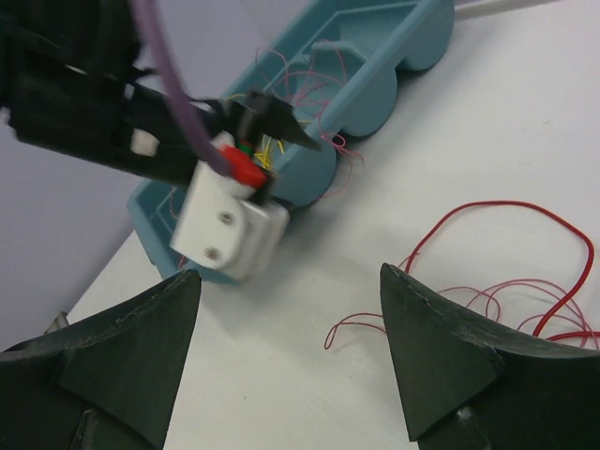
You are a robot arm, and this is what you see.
Tell me the distance between the surface at <549, 113> and the surface at <172, 338>. In metres, please. Reply in plain English. -> Somewhere around 0.384 metres.
camera distance: the surface at <112, 276> less than the surface at <217, 427>? -> no
Distance of the surface at <518, 217> from the lens (metres)? Reply in plain English. -> Its depth is about 0.305 metres.
What is the depth value of the surface at <549, 113> (metres)? Reply in plain English. -> Around 0.344 metres.
How far from the camera would you say the surface at <238, 355> is (metres)? Reply in plain English. -> It's 0.396 metres away.
I'd like the distance from the camera to the surface at <442, 351>. In metres, please. Reply in plain English. -> The surface at <442, 351> sits about 0.084 metres away.
